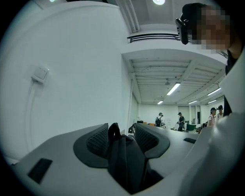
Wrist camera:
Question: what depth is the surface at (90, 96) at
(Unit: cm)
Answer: About 53.6 cm.

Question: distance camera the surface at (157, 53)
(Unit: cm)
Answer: About 98.9 cm.

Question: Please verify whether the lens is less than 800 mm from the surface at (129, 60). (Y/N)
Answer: N.

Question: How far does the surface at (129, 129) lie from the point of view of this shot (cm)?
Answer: About 302.4 cm.

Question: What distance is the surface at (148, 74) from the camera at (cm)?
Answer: About 209.7 cm.

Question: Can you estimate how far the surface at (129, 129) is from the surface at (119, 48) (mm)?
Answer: About 3483 mm.

